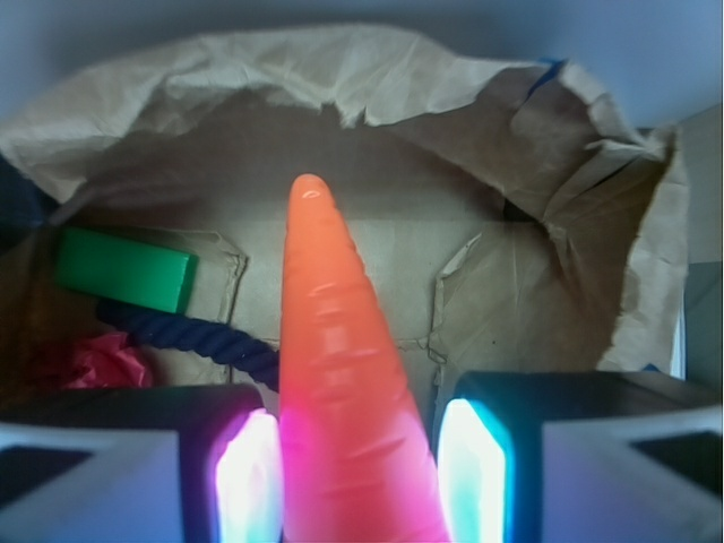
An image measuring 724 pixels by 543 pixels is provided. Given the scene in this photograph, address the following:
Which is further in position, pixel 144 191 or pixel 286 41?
pixel 144 191

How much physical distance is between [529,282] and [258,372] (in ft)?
0.485

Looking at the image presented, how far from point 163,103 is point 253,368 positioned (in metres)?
0.118

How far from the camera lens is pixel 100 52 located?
134 millimetres

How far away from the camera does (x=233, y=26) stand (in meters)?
0.129

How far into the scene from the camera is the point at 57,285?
16.9 cm

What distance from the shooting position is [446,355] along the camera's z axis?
0.638 ft

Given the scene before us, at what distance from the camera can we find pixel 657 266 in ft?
0.337

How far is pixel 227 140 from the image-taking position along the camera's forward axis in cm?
16.7

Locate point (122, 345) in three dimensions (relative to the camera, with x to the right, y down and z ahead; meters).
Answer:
(-0.098, 0.030, 0.160)

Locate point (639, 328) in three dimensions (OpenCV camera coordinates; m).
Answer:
(0.086, 0.015, 0.102)

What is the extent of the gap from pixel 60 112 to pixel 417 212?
0.513 ft

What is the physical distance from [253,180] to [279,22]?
0.242 ft

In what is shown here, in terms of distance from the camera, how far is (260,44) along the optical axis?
9.4cm

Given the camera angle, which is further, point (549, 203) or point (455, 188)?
point (455, 188)

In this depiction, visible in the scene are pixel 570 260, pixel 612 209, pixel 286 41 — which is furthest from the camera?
pixel 570 260

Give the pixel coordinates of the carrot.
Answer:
(339,373)

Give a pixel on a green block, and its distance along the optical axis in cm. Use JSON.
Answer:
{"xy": [122, 269], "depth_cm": 16.7}

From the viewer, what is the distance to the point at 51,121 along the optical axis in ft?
0.300
